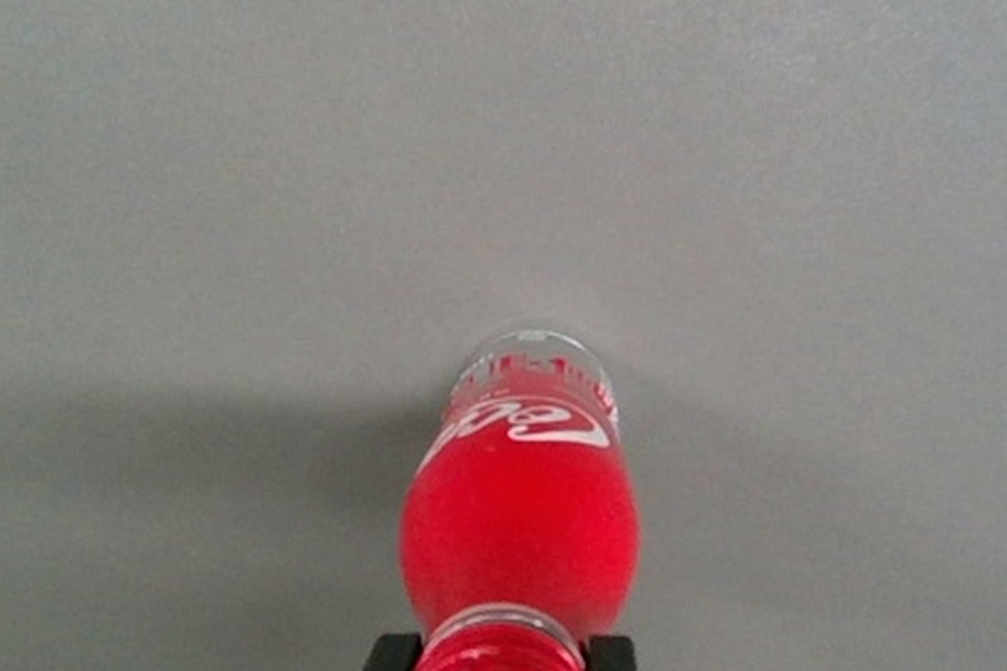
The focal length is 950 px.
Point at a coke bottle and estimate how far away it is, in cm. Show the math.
Position in the image: (520, 513)
Edges: (407, 586), (628, 586)
Size in pixels = 628 − 407 = 221 px
True size ≈ 3.9 cm
Distance from the camera = focal length × true size ÷ size in pixels = 950 × 3.9 ÷ 221 = 16.8 cm
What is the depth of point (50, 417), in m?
0.302
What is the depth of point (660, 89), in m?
0.284
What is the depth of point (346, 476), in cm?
30.9
